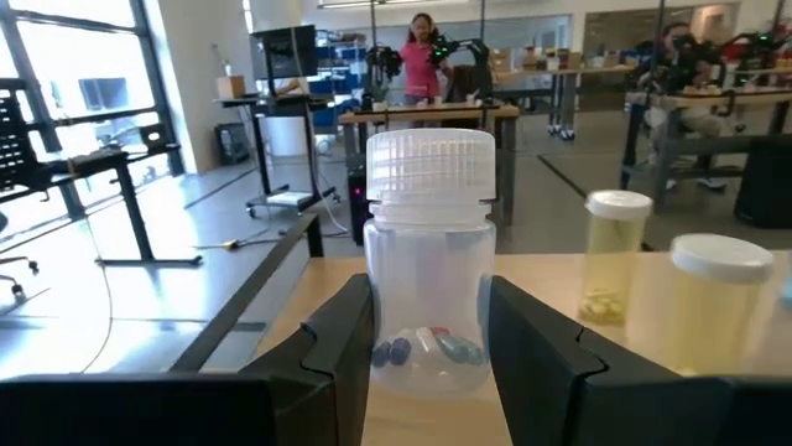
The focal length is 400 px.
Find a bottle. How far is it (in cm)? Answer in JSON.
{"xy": [430, 181], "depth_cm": 9.1}
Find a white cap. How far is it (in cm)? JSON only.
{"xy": [719, 258], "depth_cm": 13.1}
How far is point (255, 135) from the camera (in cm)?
333.8
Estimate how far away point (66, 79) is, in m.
3.16
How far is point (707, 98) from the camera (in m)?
2.62
